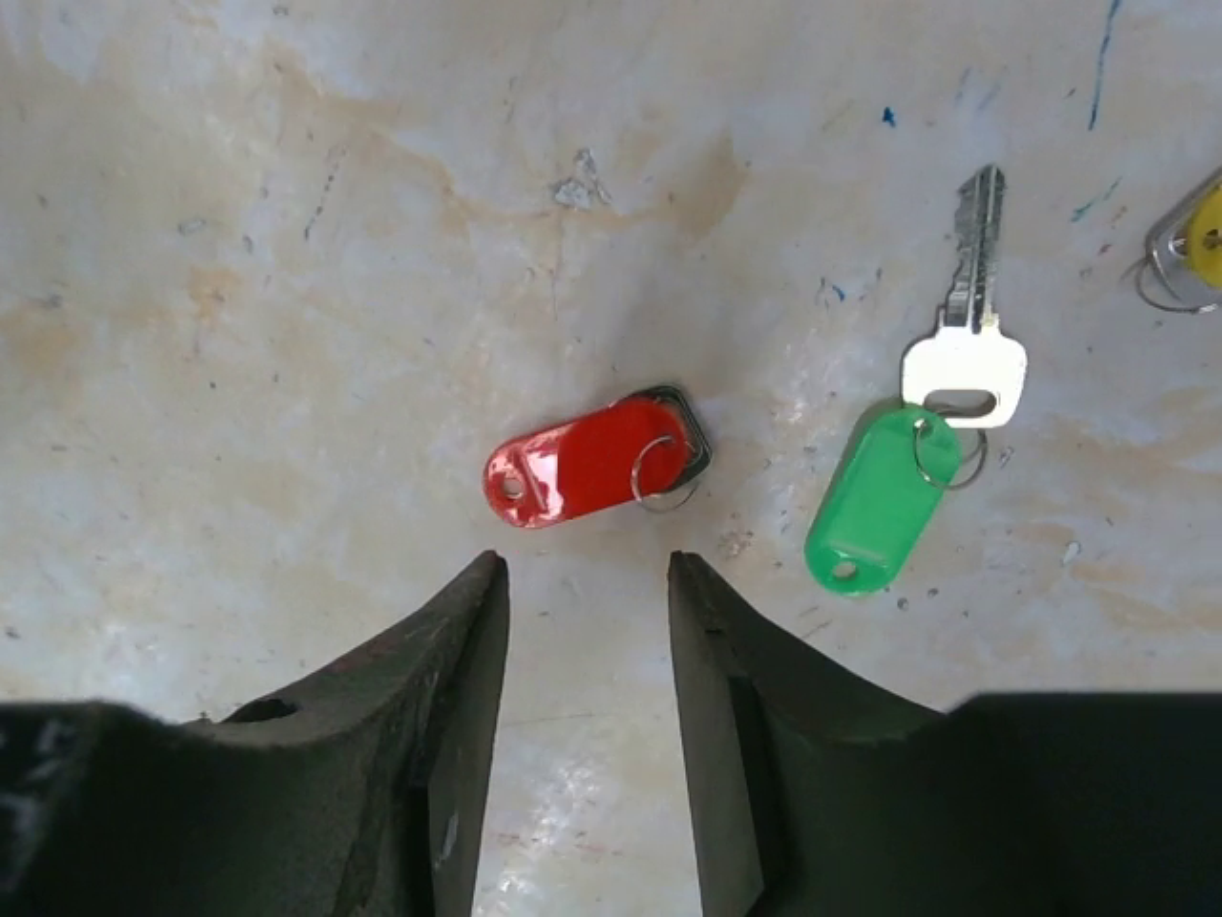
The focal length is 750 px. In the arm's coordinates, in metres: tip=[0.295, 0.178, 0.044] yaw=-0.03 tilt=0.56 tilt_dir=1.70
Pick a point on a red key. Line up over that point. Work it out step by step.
Red key: pixel (562, 472)
Where the gripper would land: (605, 515)
Gap right in the picture ~ -0.010 m
Gap up in the picture ~ 0.011 m
Picture right, in the arm's axes = (cos(yaw), sin(yaw)) = (cos(-0.03), sin(-0.03)) = (1.000, -0.030)
Picture up, in the arm's axes = (-sin(yaw), cos(yaw)) = (0.030, 1.000)
Move = gap right * picture right + gap up * picture up = -0.010 * (1.000, -0.030) + 0.011 * (0.030, 1.000) = (-0.010, 0.011) m
New position = tip + move = (0.295, 0.178) + (-0.010, 0.011) = (0.285, 0.189) m
Distance to move = sqrt((-0.010)**2 + 0.011**2) = 0.015 m
Lined up before the move (within 0.02 m)? 0.015 < 0.02, so yes
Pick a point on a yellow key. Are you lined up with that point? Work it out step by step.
Yellow key: pixel (1203, 239)
Where the gripper would land: (605, 515)
Gap right in the picture ~ 0.116 m
Gap up in the picture ~ 0.064 m
Picture right, in the arm's axes = (cos(yaw), sin(yaw)) = (cos(-0.03), sin(-0.03)) = (1.000, -0.030)
Picture up, in the arm's axes = (-sin(yaw), cos(yaw)) = (0.030, 1.000)
Move = gap right * picture right + gap up * picture up = 0.116 * (1.000, -0.030) + 0.064 * (0.030, 1.000) = (0.118, 0.061) m
New position = tip + move = (0.295, 0.178) + (0.118, 0.061) = (0.413, 0.239) m
Distance to move = sqrt(0.118**2 + 0.061**2) = 0.133 m
Lined up (within 0.02 m)? 0.133 >= 0.02, so no
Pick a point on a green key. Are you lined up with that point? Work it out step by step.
Green key: pixel (881, 501)
Where the gripper would land: (605, 515)
Gap right in the picture ~ 0.062 m
Gap up in the picture ~ 0.007 m
Picture right, in the arm's axes = (cos(yaw), sin(yaw)) = (cos(-0.03), sin(-0.03)) = (1.000, -0.030)
Picture up, in the arm's axes = (-sin(yaw), cos(yaw)) = (0.030, 1.000)
Move = gap right * picture right + gap up * picture up = 0.062 * (1.000, -0.030) + 0.007 * (0.030, 1.000) = (0.062, 0.005) m
New position = tip + move = (0.295, 0.178) + (0.062, 0.005) = (0.357, 0.183) m
Distance to move = sqrt(0.062**2 + 0.005**2) = 0.062 m
Lined up (within 0.02 m)? 0.062 >= 0.02, so no
